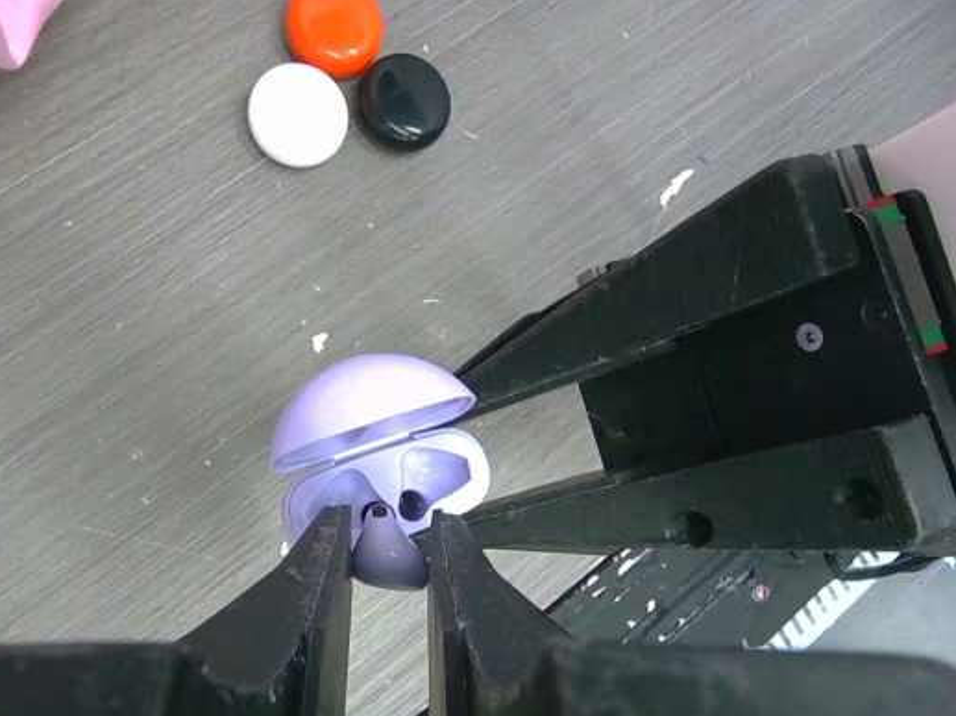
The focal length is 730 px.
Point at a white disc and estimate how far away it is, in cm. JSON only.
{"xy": [296, 113], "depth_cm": 35.5}
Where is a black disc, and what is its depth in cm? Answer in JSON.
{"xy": [404, 100], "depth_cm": 36.7}
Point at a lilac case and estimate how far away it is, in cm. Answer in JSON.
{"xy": [359, 424], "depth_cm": 15.2}
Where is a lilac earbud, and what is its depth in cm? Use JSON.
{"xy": [387, 559], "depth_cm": 14.8}
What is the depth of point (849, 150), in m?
0.135
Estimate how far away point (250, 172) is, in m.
0.364
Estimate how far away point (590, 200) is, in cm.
41.3
